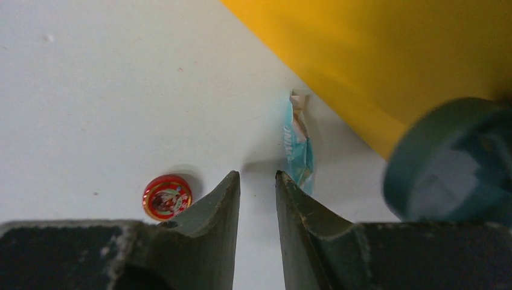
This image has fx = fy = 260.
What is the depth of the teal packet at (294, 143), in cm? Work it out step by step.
Real size ≈ 1.6 cm
Opposite edges: (284, 145), (310, 142)
Size in pixels = √((310 - 284)² + (145 - 142)²) = 26 px
Distance = focal length × real size / size in pixels = 260 × 1.6 / 26 = 16.0 cm
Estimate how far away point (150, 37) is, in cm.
12.1
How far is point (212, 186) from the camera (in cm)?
15.4
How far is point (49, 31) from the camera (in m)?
0.107
